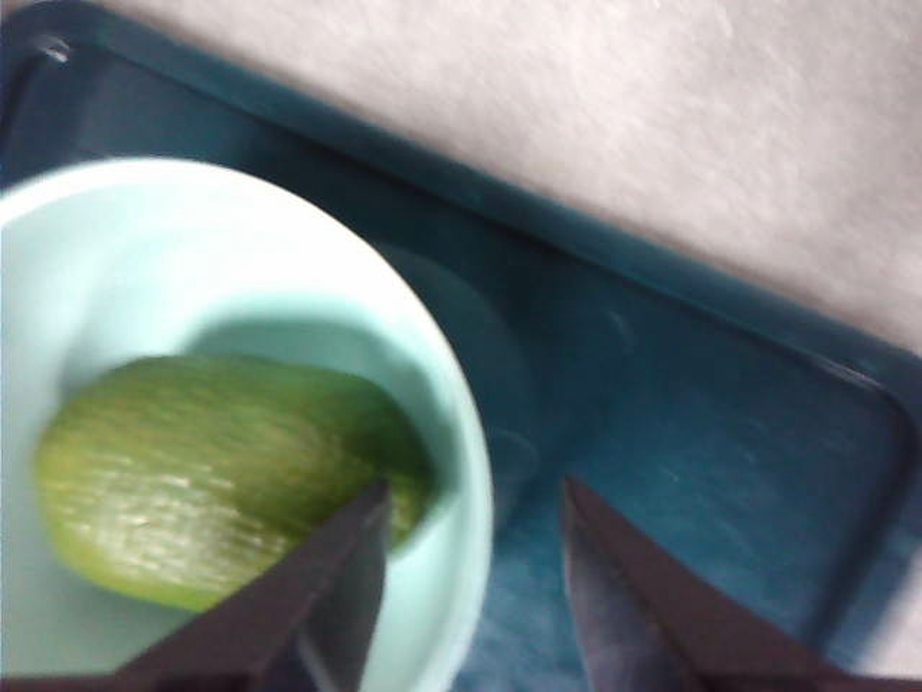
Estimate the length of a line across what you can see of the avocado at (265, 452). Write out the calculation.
True size: about 6.9 cm
Edge pixels: (45, 527), (398, 407)
Size in pixels = sqrt((398 - 45)^2 + (527 - 407)^2) = 373 px
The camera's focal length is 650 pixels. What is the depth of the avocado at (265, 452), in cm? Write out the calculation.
Depth = focal length * true size / size in pixels = 650 * 6.9 / 373 = 12.0 cm
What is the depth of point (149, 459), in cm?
11.6
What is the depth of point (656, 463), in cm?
15.7
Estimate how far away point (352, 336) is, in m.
0.149
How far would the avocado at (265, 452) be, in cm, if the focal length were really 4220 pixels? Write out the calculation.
Depth = focal length * true size / size in pixels = 4220 * 6.9 / 373 = 78.1 cm
